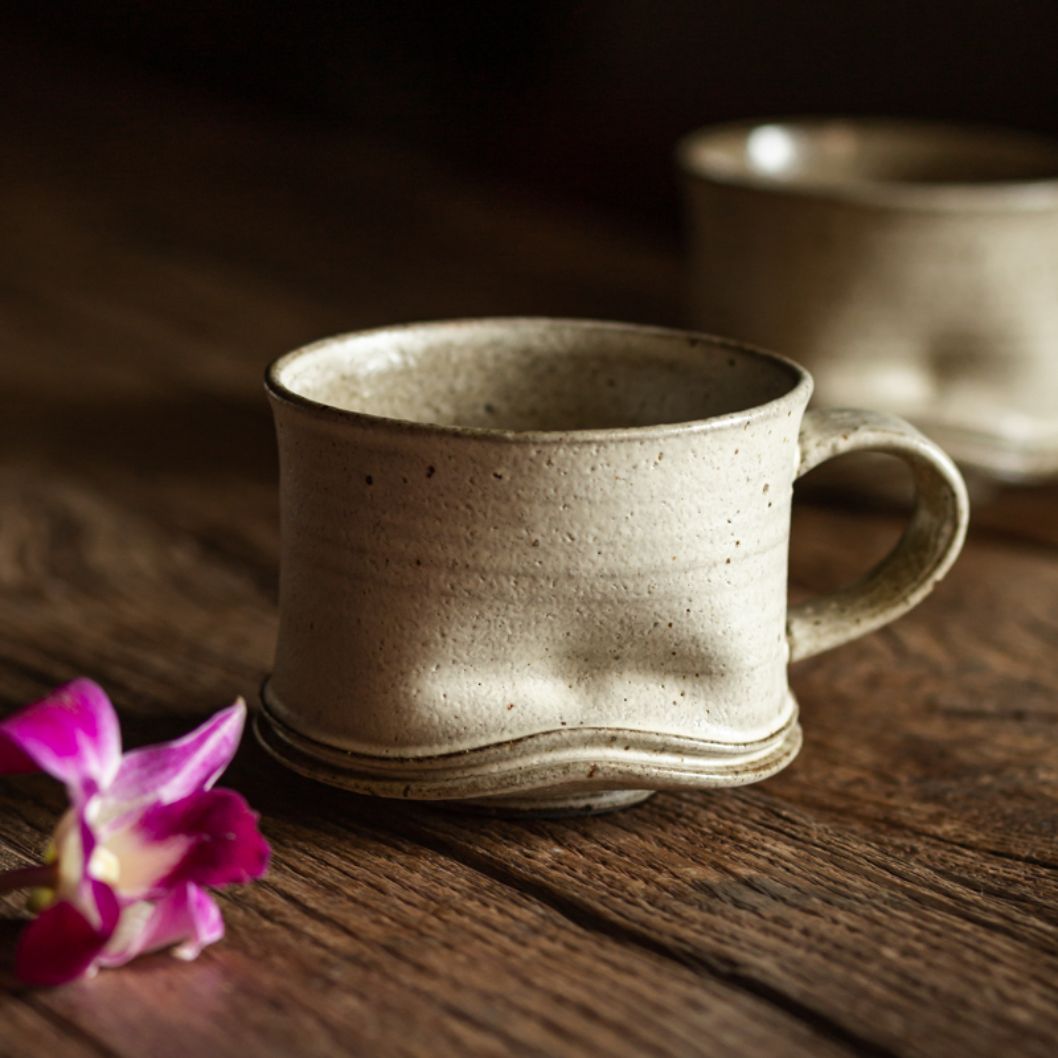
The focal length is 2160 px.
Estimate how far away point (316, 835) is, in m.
0.362
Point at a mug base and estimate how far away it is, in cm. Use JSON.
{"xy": [536, 769], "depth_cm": 34.9}
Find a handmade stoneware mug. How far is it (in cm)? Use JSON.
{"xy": [560, 562], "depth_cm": 34.3}
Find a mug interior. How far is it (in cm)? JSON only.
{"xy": [534, 374], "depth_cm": 41.3}
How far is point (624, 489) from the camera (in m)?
0.341
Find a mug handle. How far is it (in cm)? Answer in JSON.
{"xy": [913, 546], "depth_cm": 38.9}
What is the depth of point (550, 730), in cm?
35.0
